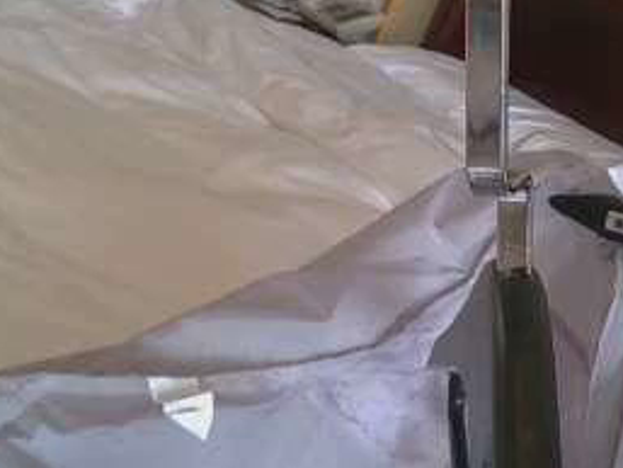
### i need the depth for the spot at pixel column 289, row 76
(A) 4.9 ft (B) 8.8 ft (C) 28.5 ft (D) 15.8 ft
(A)

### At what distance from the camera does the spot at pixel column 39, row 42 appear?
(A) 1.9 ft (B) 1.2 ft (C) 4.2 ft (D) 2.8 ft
(C)

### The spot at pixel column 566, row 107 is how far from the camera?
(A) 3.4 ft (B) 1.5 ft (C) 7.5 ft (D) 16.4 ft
(C)

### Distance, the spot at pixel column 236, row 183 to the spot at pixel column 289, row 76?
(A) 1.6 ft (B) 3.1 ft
(A)

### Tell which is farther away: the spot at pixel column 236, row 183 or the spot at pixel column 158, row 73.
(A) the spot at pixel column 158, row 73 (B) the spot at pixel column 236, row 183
(A)

